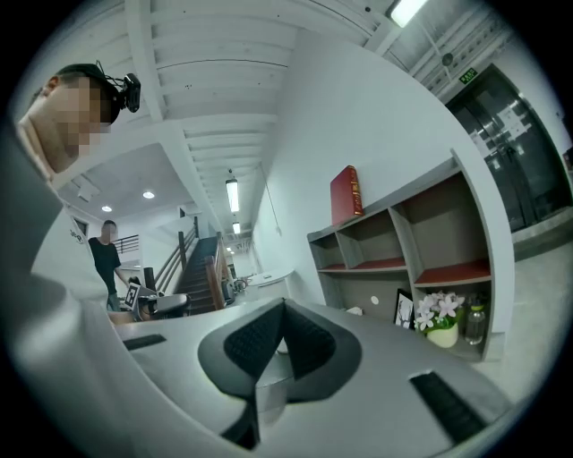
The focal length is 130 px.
| depth to the spot at <193, 267> | 358 cm |
| the spot at <269, 196> camera distance | 202 cm |
| depth separation the spot at <297, 257> to the spot at <162, 241> | 123 cm |
| depth reading for the spot at <301, 177> | 111 cm |
| camera range to the spot at <205, 150> | 153 cm |
| the spot at <205, 150>–the spot at <193, 267> distance | 349 cm |
